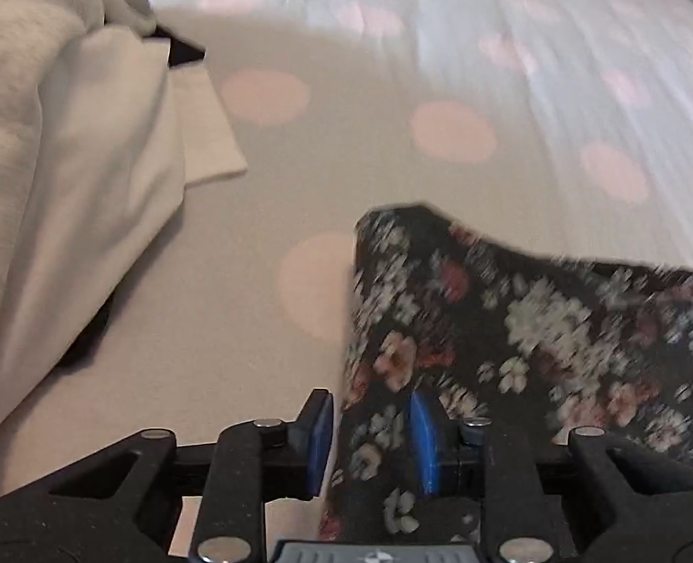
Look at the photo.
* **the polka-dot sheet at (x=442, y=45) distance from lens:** 19.0 inches
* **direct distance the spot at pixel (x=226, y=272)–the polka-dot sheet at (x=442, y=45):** 13.9 inches
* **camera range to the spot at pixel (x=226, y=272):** 10.9 inches
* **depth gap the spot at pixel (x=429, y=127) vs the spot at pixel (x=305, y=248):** 3.5 inches
